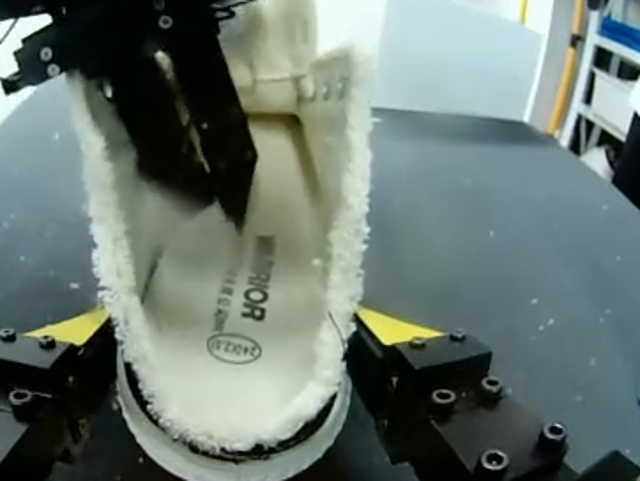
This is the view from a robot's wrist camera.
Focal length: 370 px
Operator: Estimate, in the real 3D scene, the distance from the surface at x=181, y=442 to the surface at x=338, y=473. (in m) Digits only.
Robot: 0.054
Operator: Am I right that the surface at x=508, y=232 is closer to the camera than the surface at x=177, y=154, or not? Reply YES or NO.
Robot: NO
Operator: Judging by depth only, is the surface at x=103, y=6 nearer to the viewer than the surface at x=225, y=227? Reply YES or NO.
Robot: YES
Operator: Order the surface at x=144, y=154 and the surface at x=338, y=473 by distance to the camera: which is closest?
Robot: surface at x=338, y=473
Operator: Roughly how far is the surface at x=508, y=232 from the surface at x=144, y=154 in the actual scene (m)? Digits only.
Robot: 0.233
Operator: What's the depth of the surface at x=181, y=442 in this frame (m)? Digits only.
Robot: 0.082
